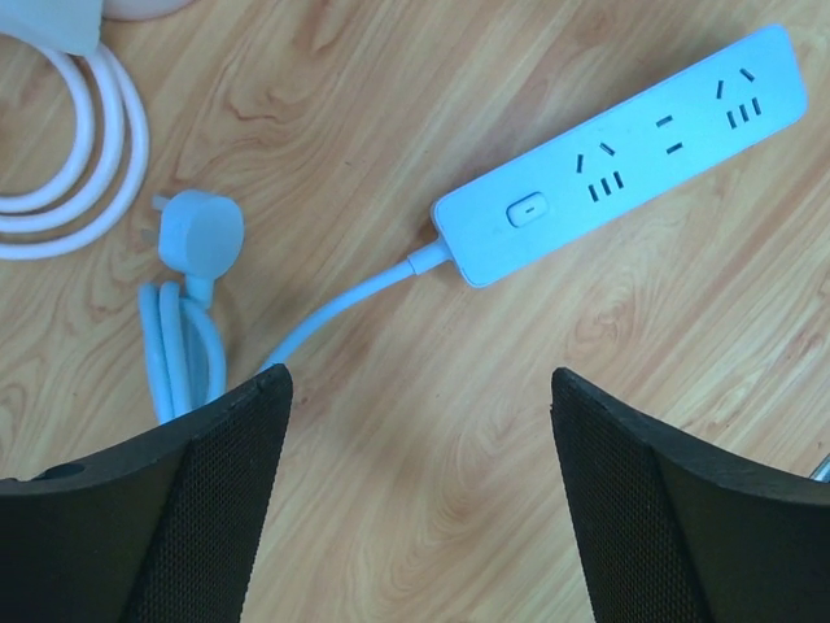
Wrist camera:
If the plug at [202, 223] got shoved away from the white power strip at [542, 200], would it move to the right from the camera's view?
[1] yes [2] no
2
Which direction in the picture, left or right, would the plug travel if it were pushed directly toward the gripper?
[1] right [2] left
1
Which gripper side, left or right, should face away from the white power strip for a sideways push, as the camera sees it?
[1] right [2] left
2
